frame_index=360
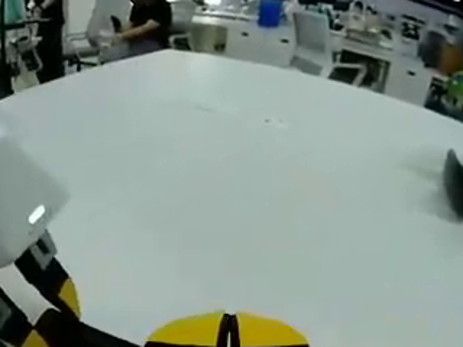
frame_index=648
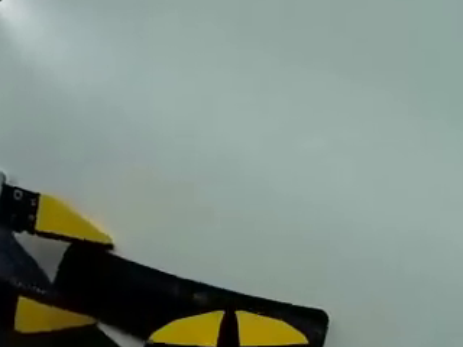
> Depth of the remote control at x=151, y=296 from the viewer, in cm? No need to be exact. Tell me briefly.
15cm.
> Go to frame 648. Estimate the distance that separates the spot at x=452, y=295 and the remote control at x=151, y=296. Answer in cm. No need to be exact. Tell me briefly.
Close to 16cm.
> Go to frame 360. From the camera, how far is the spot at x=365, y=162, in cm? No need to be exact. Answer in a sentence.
The depth is 52cm.
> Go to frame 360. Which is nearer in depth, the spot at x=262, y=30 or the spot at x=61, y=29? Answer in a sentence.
The spot at x=61, y=29 is closest.
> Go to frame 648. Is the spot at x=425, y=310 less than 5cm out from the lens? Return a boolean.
False
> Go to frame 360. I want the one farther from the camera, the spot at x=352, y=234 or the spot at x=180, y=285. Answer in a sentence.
The spot at x=352, y=234 is deeper.
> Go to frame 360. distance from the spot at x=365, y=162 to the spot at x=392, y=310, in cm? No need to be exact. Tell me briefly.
roughly 32cm
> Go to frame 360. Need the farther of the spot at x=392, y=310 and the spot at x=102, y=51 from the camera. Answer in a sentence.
It would be the spot at x=102, y=51.
